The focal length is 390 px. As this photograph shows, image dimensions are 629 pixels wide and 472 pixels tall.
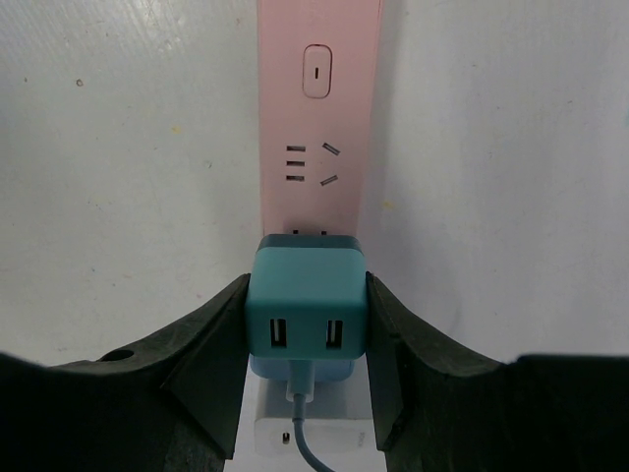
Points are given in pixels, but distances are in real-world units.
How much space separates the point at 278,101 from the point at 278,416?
0.123m

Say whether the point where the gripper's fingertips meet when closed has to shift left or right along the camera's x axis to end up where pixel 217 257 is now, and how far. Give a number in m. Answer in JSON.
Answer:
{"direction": "left", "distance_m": 0.052}

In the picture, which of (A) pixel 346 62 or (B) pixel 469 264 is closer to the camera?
(A) pixel 346 62

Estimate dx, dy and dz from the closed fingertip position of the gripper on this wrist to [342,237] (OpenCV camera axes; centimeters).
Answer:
(1.3, -1.7, 0.3)

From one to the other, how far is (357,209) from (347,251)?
0.101 feet

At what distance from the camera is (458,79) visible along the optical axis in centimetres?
16.7

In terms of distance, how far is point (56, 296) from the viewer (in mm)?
224

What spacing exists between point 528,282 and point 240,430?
229 millimetres

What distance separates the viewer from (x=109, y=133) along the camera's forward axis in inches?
6.97

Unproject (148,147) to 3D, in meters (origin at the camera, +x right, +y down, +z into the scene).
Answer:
(-0.082, -0.041, 0.181)

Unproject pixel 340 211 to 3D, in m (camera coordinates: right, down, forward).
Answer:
(0.008, -0.010, 0.169)

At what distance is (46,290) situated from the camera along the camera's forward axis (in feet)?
0.729

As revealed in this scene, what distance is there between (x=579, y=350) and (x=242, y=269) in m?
0.226

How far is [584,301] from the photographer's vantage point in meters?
0.232

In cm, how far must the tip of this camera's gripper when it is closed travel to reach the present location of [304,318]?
2.8

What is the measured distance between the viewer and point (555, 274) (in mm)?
221

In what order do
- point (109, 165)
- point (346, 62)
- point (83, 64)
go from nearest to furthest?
point (346, 62)
point (83, 64)
point (109, 165)

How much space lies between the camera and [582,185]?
7.60 inches

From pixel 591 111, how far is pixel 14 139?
267 mm

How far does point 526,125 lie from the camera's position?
0.582ft

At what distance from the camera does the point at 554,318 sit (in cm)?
23.8

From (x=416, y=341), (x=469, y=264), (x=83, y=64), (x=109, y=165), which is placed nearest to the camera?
(x=416, y=341)

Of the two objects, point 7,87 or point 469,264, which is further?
point 469,264

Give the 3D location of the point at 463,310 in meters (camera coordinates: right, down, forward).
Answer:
(0.086, 0.046, 0.234)

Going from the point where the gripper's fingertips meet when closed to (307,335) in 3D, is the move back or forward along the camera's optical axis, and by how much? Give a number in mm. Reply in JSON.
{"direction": "back", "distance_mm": 24}

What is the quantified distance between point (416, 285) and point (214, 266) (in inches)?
4.54

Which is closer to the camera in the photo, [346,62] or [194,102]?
[346,62]
